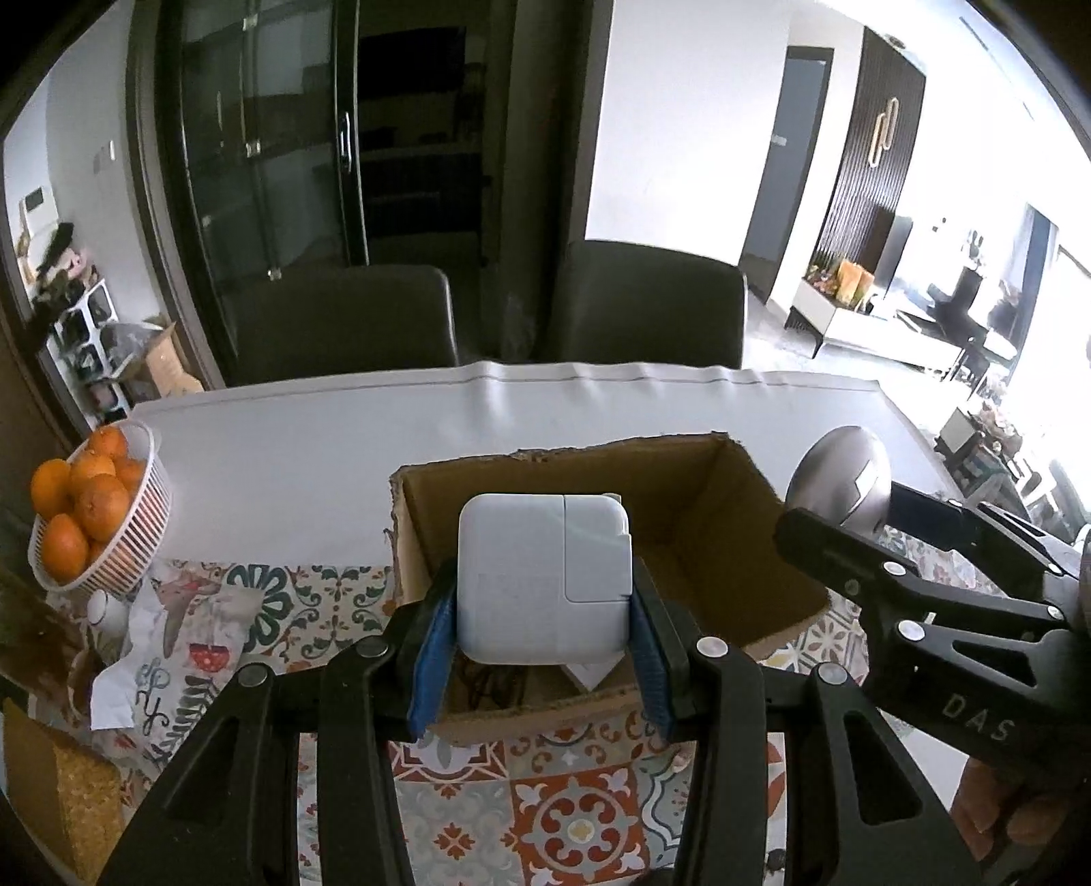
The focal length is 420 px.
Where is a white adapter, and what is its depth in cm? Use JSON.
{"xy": [543, 564], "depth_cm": 10.0}
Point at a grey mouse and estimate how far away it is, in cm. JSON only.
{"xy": [843, 478], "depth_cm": 11.5}
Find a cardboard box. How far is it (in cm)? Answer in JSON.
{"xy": [699, 503], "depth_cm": 33.3}
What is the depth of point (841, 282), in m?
1.90
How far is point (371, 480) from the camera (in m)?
0.42
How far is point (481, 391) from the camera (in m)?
0.52
